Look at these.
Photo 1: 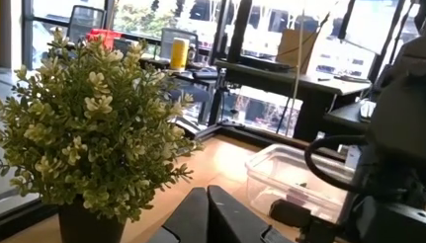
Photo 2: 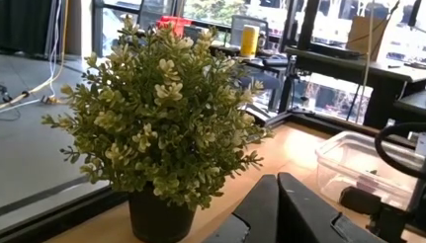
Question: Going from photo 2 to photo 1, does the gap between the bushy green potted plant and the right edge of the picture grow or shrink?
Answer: grow

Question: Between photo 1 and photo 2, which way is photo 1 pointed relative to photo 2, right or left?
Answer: right

